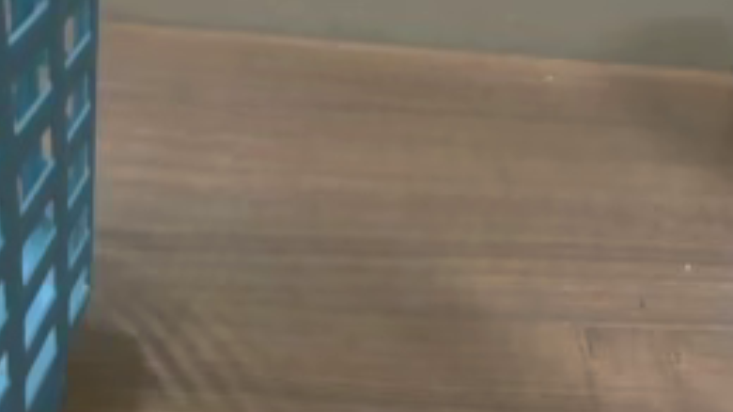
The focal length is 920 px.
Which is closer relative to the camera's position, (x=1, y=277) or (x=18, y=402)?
(x=1, y=277)

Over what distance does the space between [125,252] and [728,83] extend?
41.0cm

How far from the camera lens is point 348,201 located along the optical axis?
1.476 ft

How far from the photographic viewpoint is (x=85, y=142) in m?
0.29

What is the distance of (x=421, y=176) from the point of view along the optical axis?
1.557ft

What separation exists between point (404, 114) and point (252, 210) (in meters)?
0.13

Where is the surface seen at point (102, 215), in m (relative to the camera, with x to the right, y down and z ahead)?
(-0.120, 0.004, 0.429)

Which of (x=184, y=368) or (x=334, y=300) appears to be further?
(x=334, y=300)

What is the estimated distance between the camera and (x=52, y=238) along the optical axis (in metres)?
0.26

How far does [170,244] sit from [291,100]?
15.3 cm

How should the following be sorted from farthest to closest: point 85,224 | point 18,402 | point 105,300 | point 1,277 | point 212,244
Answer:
point 212,244 → point 105,300 → point 85,224 → point 18,402 → point 1,277

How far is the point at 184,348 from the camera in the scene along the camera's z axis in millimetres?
358

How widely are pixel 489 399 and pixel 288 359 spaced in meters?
0.08

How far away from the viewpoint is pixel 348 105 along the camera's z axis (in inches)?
21.02

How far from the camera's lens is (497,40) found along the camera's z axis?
0.62 metres

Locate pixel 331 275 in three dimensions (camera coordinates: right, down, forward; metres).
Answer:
(-0.015, 0.029, 0.401)

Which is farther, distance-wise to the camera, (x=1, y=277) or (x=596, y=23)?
(x=596, y=23)

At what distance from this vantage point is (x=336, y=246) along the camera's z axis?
1.370 ft

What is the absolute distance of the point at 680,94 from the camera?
0.58m

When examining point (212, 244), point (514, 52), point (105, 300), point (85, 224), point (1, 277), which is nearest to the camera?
point (1, 277)

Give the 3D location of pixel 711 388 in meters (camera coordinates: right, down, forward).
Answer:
(0.136, 0.071, 0.354)

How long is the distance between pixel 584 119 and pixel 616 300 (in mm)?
172

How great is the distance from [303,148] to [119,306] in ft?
0.49
